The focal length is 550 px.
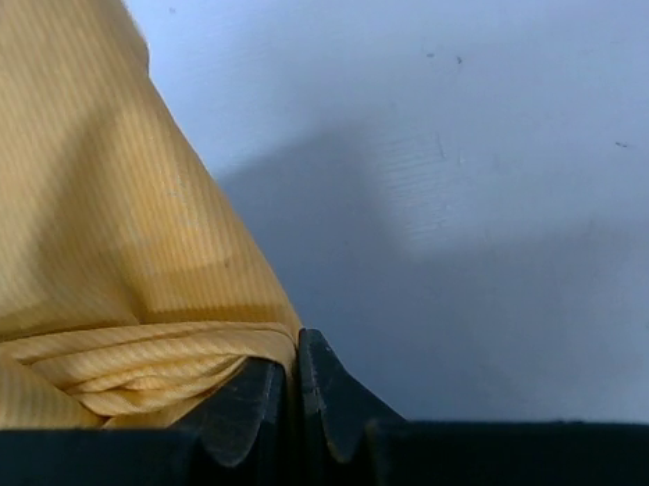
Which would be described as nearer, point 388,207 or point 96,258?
point 96,258

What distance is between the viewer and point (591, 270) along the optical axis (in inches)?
12.58

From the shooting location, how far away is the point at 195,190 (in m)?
0.129

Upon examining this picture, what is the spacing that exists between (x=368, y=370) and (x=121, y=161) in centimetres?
25.7

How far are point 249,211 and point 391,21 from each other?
145 mm

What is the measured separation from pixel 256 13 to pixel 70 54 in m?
0.252

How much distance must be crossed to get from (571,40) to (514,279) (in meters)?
0.137

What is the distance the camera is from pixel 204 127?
1.196 feet

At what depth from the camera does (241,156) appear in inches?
14.18

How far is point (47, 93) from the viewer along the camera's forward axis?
123 millimetres

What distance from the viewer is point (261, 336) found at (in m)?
0.119

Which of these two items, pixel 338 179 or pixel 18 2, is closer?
pixel 18 2

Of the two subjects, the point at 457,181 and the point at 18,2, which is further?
the point at 457,181

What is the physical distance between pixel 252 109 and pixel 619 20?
0.215 m

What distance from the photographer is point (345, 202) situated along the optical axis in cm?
34.7

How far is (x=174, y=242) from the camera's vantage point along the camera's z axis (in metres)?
0.128

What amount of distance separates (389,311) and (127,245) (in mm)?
237

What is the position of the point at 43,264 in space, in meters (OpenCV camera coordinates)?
(-0.066, 0.005, 0.125)

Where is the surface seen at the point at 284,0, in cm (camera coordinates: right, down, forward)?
(-2.6, -15.1, 35.0)

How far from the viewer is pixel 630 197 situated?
1.027 feet

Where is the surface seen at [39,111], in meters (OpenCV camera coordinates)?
(-0.065, -0.030, 0.122)
